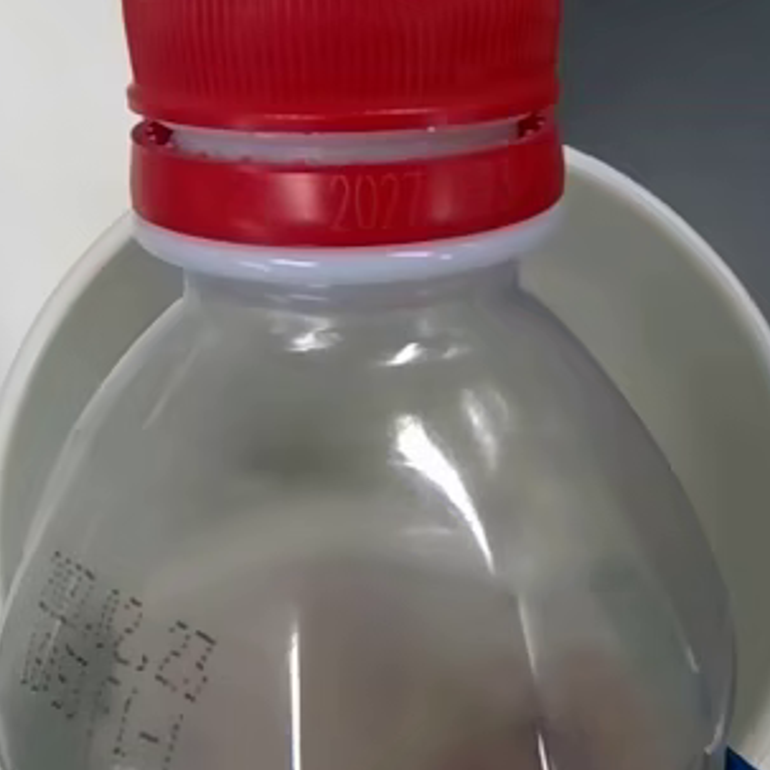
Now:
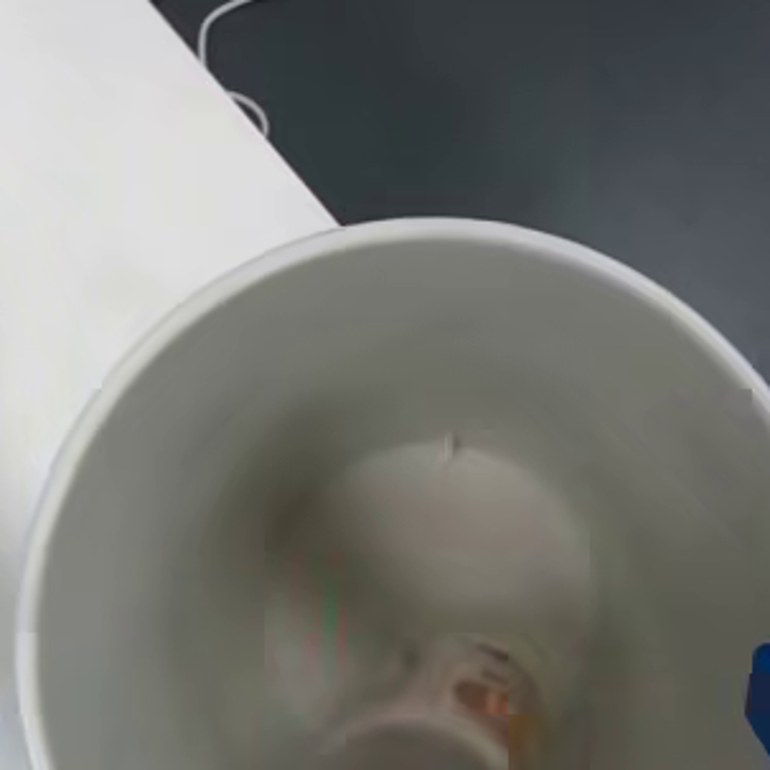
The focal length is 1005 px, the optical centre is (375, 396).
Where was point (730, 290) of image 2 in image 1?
[735, 229]
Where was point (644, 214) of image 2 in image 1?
[652, 148]
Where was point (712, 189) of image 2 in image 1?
[722, 125]
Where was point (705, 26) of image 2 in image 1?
out of view
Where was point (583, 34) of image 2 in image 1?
out of view
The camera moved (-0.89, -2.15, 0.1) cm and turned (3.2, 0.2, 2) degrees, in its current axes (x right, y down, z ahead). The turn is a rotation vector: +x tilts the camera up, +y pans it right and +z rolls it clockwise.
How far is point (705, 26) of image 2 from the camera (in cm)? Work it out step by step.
Same point in image 1: out of view, so can't triangulate
Estimated depth: about 131.2 cm
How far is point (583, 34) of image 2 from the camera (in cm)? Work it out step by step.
Same point in image 1: out of view, so can't triangulate
Estimated depth: about 132.2 cm
